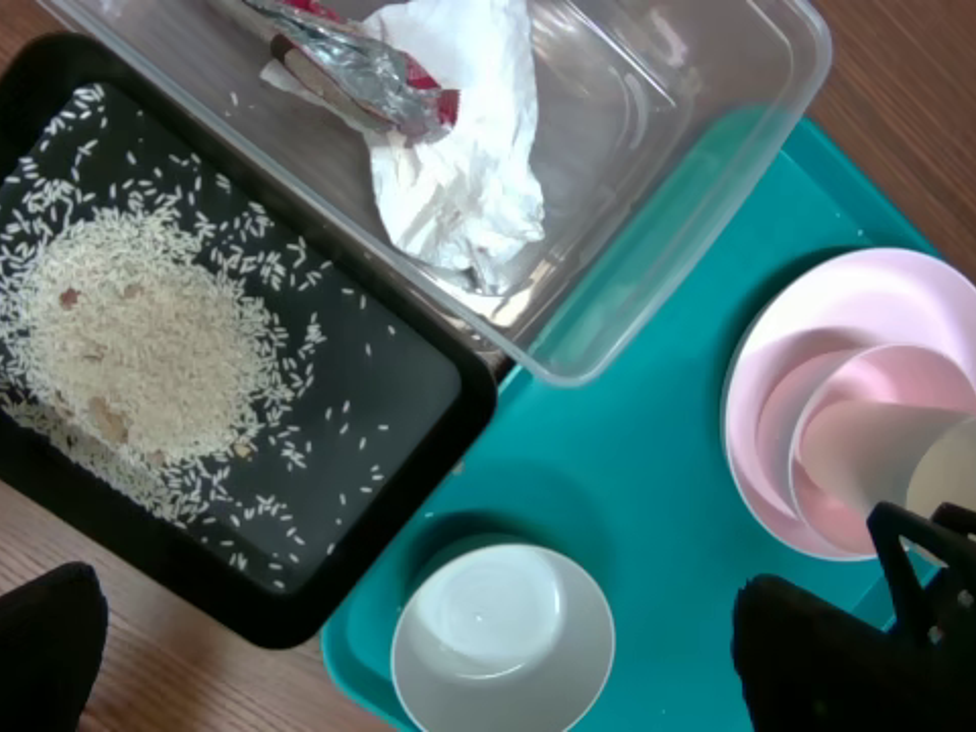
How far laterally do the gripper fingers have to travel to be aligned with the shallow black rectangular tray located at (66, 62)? 17.2 centimeters to the left.
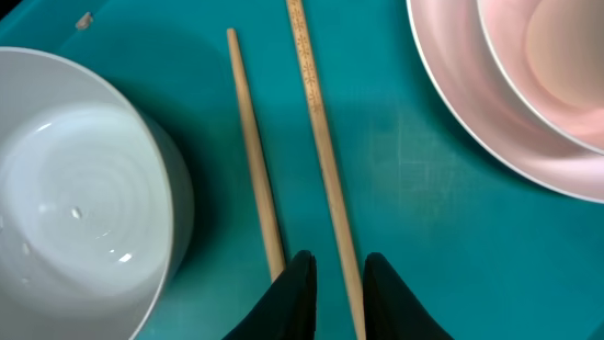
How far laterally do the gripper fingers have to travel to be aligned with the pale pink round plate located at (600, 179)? 11.3 centimeters to the right.
